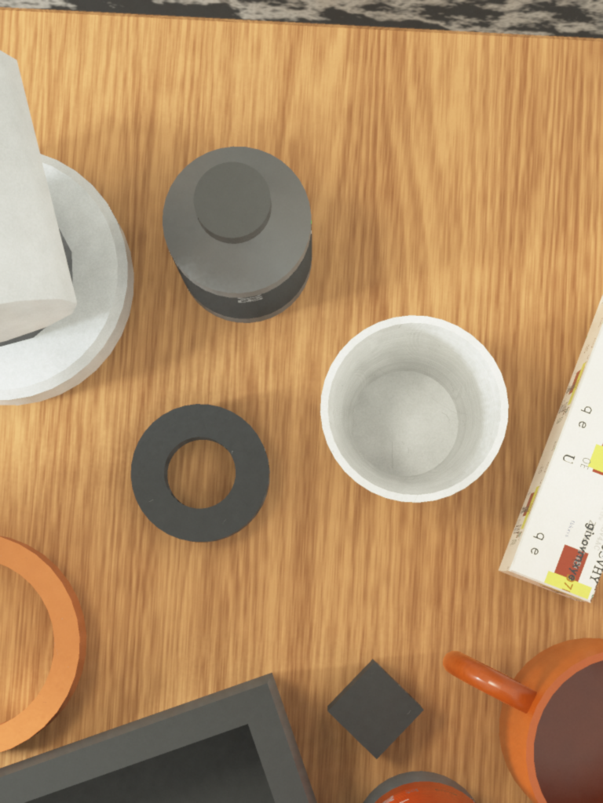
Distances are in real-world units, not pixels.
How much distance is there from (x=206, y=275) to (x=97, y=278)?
8.2 cm

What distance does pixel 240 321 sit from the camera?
83.0 centimetres

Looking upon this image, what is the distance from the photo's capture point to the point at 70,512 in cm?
82.9

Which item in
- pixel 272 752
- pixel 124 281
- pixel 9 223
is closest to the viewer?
pixel 9 223

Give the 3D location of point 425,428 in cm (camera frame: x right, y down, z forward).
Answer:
(5.6, 1.2, 82.7)

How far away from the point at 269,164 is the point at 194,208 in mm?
39

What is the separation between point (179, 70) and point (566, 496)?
0.27 m

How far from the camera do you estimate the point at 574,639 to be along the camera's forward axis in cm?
82.0

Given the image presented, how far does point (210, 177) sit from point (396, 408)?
169 millimetres

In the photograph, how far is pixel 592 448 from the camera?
0.78 m

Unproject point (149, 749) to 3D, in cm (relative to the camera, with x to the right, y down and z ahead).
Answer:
(-6.2, 14.2, 74.5)

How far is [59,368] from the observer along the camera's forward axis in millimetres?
800

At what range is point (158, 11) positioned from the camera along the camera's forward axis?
4.363ft

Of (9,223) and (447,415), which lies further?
(447,415)

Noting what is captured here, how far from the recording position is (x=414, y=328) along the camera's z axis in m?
0.76

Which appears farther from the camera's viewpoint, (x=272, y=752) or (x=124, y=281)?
(x=124, y=281)

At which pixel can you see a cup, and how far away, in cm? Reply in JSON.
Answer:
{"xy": [414, 408], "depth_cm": 82.8}

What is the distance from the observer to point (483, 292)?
836 millimetres
